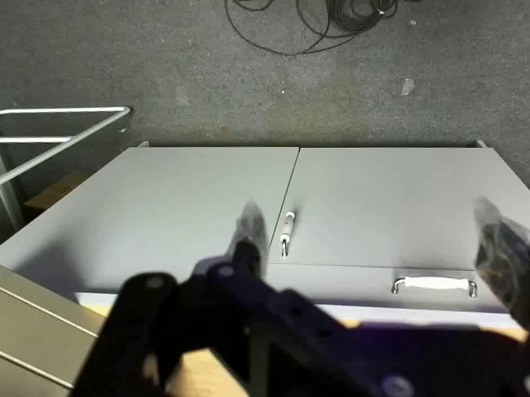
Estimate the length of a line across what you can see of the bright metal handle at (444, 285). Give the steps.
Real size ≈ 13.2 cm
Endpoints: (393, 284), (476, 287)
Size in the image = √((476 - 393)² + (287 - 284)²) = 83 px
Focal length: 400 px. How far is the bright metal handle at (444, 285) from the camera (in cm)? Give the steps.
Distance = focal length × real size / size in the image = 400 × 13.2 / 83 = 63.6 cm
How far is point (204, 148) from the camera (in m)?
1.501
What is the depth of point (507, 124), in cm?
134.2
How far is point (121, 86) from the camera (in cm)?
148.3
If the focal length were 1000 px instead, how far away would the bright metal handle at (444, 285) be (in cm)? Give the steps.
Distance = focal length × real size / size in the image = 1000 × 13.2 / 83 = 159.0 cm
